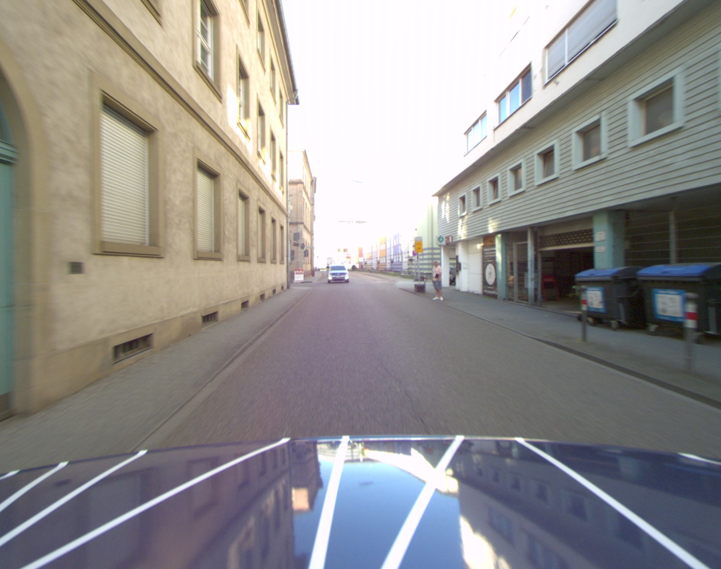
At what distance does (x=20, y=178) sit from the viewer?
3.29 m

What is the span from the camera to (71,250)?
3.97 metres

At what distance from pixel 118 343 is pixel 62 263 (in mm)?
1477

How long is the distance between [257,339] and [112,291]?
3268 millimetres

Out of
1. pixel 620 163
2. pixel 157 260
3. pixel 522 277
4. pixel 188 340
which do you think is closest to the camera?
pixel 157 260

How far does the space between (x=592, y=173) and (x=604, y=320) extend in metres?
4.03

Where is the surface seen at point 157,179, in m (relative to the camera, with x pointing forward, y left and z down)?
(5.66, 3.55, -1.84)

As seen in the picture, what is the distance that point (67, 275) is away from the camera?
3.90m

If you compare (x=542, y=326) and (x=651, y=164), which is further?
(x=542, y=326)

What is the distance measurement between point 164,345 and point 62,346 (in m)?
2.21

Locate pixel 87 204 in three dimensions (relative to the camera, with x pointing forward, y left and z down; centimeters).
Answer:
(416, 353, -104)

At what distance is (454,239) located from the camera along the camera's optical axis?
2021 centimetres

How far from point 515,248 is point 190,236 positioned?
40.6ft

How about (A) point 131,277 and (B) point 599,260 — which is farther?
(B) point 599,260

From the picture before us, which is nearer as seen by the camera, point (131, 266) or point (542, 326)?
point (131, 266)

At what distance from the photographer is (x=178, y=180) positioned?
6507 mm

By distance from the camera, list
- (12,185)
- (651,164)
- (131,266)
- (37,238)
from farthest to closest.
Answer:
(651,164) > (131,266) > (37,238) > (12,185)

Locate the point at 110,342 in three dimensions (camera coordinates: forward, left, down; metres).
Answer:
(4.66, 3.54, 0.80)

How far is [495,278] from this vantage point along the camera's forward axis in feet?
52.1

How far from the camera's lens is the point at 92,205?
13.9ft

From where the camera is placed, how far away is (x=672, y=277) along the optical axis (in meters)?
6.70

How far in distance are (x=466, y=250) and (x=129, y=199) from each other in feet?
57.7

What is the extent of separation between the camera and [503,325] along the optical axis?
374 inches
